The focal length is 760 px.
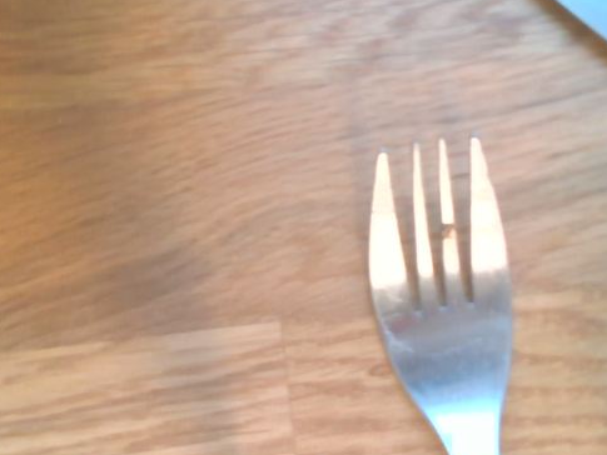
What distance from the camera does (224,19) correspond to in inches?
7.52

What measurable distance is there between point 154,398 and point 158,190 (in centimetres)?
5.0

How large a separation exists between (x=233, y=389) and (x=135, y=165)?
60mm

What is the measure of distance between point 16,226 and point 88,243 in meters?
0.02

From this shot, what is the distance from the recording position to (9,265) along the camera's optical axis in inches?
7.29

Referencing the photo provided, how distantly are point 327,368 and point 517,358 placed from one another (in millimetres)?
47

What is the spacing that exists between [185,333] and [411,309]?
0.06 meters

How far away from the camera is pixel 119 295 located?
7.30 inches

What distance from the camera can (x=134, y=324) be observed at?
0.608 ft

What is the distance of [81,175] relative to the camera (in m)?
0.19

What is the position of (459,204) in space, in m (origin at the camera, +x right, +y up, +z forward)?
(0.039, 0.006, 0.190)

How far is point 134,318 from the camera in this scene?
0.18m

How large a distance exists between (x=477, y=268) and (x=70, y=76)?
111 mm

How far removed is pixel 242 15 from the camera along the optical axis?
0.19 m

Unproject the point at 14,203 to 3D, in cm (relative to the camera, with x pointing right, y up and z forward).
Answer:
(-7.1, 0.6, 18.6)

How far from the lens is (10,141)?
0.19 m

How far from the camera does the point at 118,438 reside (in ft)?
0.60

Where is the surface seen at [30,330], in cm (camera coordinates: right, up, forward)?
(-6.6, -2.5, 18.5)
